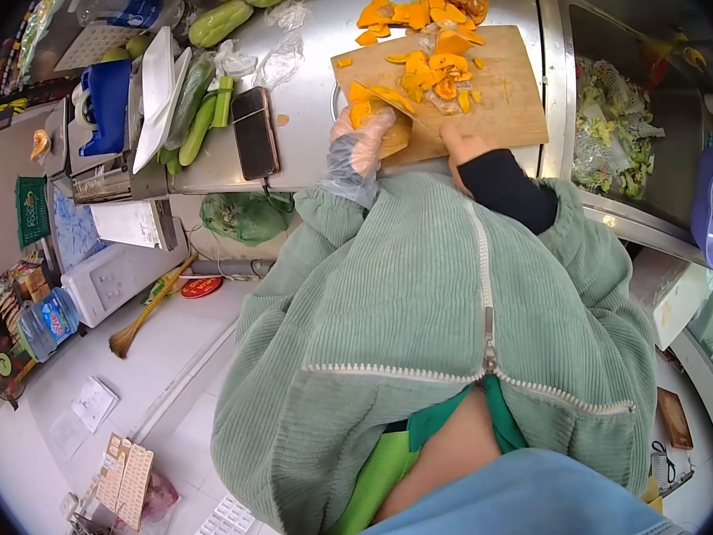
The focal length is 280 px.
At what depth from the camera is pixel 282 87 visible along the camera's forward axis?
15.31 inches

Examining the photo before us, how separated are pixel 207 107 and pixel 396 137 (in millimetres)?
359

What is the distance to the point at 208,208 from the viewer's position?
1.178m

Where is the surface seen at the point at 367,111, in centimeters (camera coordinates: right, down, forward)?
(1.3, -20.3, 32.1)

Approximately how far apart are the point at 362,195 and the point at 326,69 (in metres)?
0.236

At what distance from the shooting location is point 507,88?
0.973 ft

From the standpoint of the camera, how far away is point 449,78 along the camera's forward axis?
304 millimetres

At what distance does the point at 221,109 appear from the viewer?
400 mm

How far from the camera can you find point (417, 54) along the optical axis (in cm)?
30.2

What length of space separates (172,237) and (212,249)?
4.131 feet

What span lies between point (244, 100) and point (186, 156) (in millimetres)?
162

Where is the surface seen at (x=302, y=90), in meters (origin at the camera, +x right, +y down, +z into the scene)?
(-0.089, -0.290, 0.383)

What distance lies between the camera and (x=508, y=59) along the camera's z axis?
0.273 m

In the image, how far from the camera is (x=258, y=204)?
4.142 ft

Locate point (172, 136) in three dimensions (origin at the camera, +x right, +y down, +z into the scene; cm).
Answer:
(-33.3, -23.5, 37.7)

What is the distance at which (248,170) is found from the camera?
0.460 metres

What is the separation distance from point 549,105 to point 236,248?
1753mm

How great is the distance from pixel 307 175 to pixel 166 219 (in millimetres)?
388
